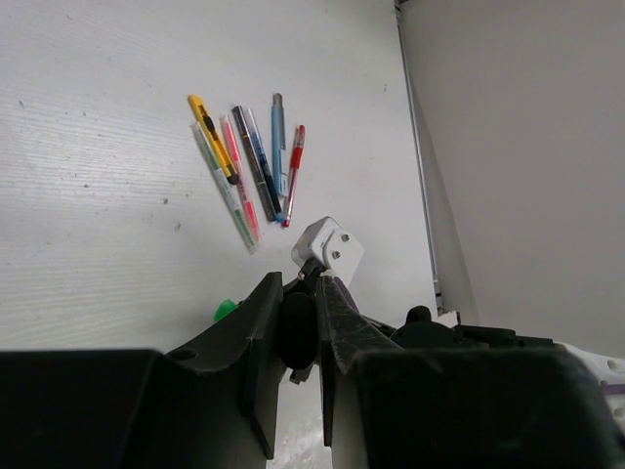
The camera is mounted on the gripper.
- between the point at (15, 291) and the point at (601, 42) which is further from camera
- The point at (601, 42)
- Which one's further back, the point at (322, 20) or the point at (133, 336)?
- The point at (322, 20)
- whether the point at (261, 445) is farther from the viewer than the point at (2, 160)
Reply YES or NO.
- NO
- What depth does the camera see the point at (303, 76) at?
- 552 mm
